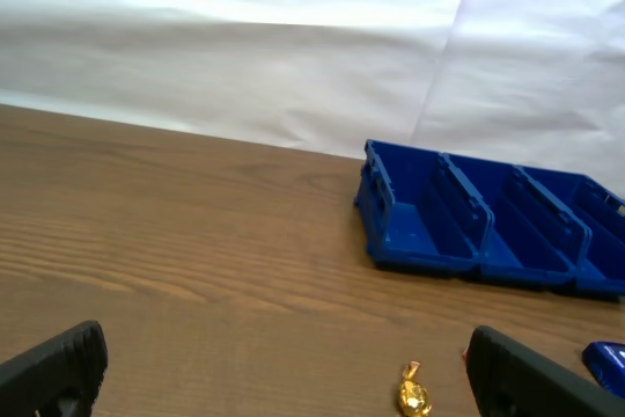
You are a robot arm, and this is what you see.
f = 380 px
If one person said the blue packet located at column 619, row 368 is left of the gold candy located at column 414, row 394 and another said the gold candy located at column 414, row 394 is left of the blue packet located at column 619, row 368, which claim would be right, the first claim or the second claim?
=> the second claim
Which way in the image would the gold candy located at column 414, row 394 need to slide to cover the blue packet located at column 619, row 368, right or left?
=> right
